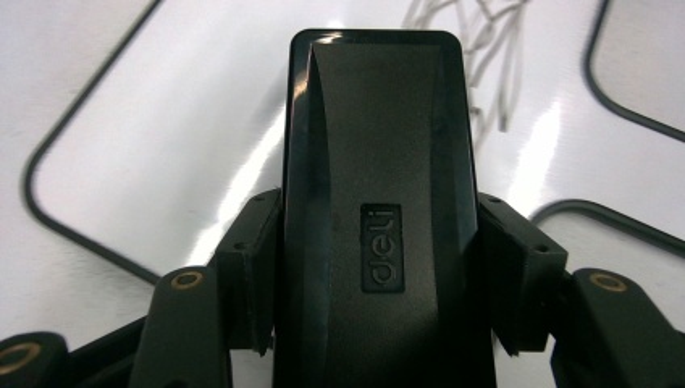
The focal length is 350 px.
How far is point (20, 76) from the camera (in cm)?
13.6
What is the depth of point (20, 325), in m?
0.112
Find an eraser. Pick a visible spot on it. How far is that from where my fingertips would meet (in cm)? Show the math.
Where the fingertips would meet: pixel (372, 217), depth ≈ 11.4 cm
Eraser: pixel (375, 219), depth ≈ 7.8 cm
Ahead = object depth - fingertip depth = 7.8 - 11.4 = -3.6 cm
Right of the fingertips ≈ -0.2 cm
Down from the fingertips ≈ -0.2 cm
Straight-line distance = √(ahead² + right² + down²) = √((-3.6)² + (-0.2)² + (-0.2)²) = 3.6 cm
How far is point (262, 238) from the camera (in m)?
0.071
